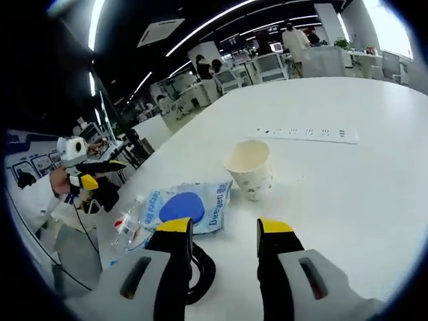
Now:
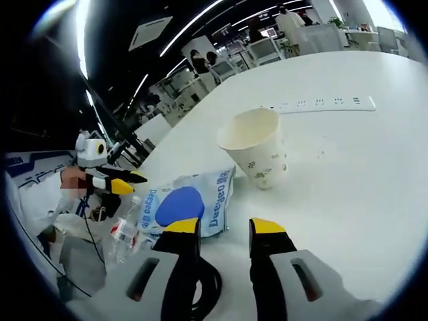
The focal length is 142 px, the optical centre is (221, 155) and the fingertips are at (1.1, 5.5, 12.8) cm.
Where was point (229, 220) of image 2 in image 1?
[226, 221]
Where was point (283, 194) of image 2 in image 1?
[267, 206]
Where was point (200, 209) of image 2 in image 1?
[201, 212]
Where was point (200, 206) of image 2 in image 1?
[201, 210]
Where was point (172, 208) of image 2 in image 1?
[175, 209]
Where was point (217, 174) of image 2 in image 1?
[216, 185]
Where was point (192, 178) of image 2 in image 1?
[195, 186]
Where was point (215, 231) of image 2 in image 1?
[213, 229]
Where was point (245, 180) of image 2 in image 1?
[239, 192]
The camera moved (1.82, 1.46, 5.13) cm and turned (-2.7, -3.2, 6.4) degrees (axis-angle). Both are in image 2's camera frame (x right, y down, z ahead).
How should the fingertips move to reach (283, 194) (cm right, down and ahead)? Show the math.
Match in image 1: (267, 206)
Lens distortion: small
With the camera's turn undone = (267, 206) rotated by (2.7, 3.2, -6.4) degrees = (280, 194)
Shift in x = 280 - 283 = -3 px, too small to triangulate
Depth by eye ~ 15.2 cm
Right of the camera ~ 7.2 cm
Down from the camera ~ 4.6 cm
From the fingertips = (right, down, depth) - fingertips = (7.2, 4.6, 15.2) - (1.1, 5.5, 12.8) = (6.1, -0.9, 2.4) cm
Between the fingers? no
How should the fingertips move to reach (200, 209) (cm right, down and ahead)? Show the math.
Match in image 1: (201, 212)
Lens distortion: small
With the camera's turn undone = (201, 212) rotated by (2.7, 3.2, -6.4) degrees = (215, 205)
Shift in x = 215 - 200 = 15 px
Pixels from centre = 215 - 221 = -6 px
Depth = (focal length * move right - pixels from centre * move ahead) / shift = (142 * 1.82 - (-6) * 5.13) / 15 = (258.44 - (-30.78)) / 15 = 289.22 / 15 = 19.3 cm
Right of the camera ~ -3.0 cm
Down from the camera ~ 7.8 cm
From the fingertips = (right, down, depth) - fingertips = (-3.0, 7.8, 19.3) - (1.1, 5.5, 12.8) = (-4.1, 2.3, 6.5) cm
Between the fingers? no
